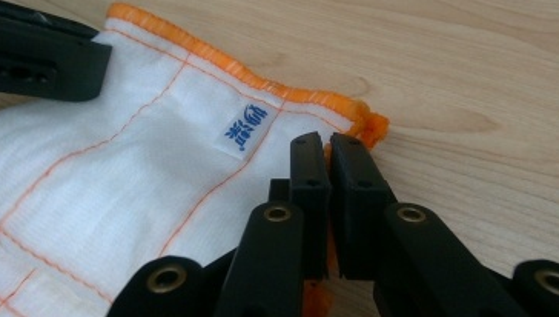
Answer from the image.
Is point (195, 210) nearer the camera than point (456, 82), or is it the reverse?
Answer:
point (195, 210)
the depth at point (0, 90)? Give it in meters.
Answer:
0.114 m
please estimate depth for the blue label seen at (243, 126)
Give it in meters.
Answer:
0.118 m
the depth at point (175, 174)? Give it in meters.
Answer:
0.101 m
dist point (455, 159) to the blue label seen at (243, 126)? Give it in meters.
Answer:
0.079 m
